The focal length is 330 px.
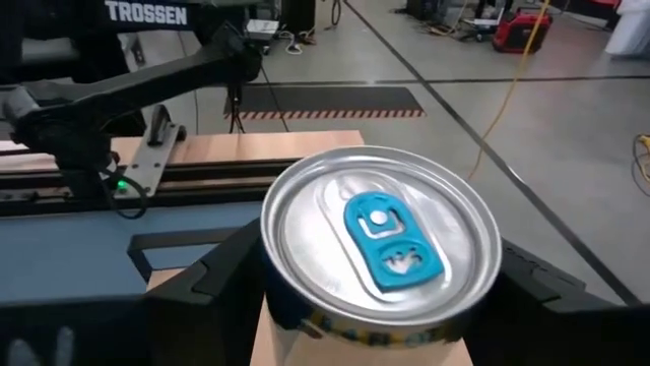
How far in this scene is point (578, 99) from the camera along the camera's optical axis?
2.901 meters

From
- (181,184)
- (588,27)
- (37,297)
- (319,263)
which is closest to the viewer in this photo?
(319,263)

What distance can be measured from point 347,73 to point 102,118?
9.306 ft

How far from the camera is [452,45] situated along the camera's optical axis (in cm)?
378.5

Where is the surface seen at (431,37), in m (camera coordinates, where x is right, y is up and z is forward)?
(1.236, 1.805, 3.974)

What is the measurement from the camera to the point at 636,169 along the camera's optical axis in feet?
7.004

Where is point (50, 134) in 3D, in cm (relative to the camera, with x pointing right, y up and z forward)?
(-30.4, 5.6, 35.5)

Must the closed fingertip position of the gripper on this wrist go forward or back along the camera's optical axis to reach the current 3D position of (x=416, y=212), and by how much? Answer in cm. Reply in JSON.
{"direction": "back", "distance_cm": 2.6}

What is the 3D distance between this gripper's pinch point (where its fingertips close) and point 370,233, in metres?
0.033

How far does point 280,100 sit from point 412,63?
1522mm

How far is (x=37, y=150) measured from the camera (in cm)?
36.3

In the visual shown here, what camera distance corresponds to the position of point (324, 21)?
4.074m

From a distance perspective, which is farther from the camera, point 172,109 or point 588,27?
point 588,27

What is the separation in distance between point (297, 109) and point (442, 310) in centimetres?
249.4

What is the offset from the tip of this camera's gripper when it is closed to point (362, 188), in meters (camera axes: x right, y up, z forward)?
(-0.002, 0.018, -0.022)

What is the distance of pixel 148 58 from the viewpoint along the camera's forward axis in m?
2.908

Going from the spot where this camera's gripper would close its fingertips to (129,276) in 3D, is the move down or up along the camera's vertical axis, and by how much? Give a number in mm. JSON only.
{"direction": "down", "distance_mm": 83}

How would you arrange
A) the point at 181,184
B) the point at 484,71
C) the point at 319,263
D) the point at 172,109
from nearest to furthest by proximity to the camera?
the point at 319,263
the point at 181,184
the point at 172,109
the point at 484,71

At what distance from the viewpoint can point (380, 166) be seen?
9.2cm

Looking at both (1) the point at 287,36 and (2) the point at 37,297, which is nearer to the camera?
(2) the point at 37,297

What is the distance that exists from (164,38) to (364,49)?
2053 millimetres

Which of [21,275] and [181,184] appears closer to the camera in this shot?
[21,275]

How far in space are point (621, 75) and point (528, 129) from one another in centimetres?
191.5

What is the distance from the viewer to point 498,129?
2428mm

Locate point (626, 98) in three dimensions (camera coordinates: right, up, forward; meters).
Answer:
(2.713, 0.805, 2.981)

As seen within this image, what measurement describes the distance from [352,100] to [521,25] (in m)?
2.421

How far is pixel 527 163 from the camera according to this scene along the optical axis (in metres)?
2.118
